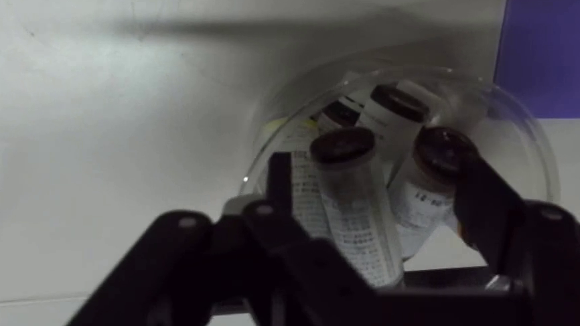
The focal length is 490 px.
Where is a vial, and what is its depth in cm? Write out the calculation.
Location: (352, 184)
Opposite edges: (327, 216), (389, 202)
Size in pixels = √((389 - 327)² + (216 - 202)²) = 64 px
Physical size ≈ 2.5 cm
Depth = focal length · physical size / size in pixels = 490 · 2.5 / 64 = 19.1 cm
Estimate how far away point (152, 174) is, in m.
0.24
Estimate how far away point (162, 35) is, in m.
0.21
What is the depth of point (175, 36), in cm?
21.6
